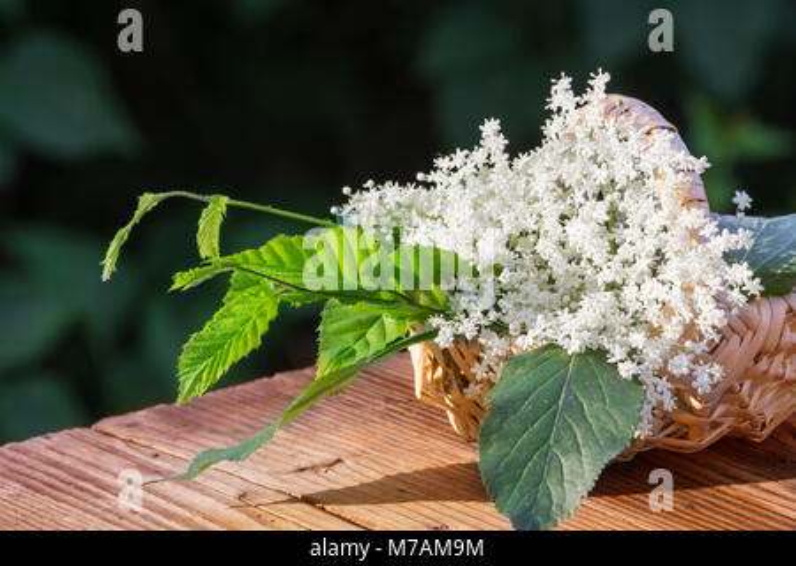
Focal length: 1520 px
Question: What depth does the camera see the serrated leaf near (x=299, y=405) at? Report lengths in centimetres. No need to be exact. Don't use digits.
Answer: sixty-three centimetres

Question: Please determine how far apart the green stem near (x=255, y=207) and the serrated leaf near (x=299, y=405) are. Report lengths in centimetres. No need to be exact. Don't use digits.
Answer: eight centimetres

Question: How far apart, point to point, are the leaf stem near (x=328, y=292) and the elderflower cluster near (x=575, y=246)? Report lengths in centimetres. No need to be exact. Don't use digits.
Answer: ten centimetres

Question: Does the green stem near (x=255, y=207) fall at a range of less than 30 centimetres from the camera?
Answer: no

